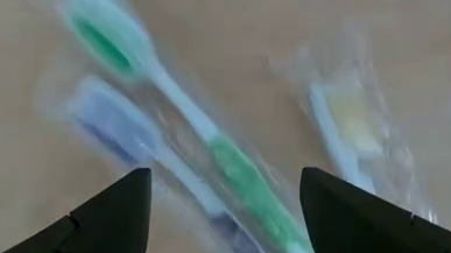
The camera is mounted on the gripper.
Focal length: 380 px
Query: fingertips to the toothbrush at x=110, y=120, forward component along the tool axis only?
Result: 2.4cm.
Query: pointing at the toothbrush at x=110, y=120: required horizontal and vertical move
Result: Left 3.7cm / up 0.9cm.
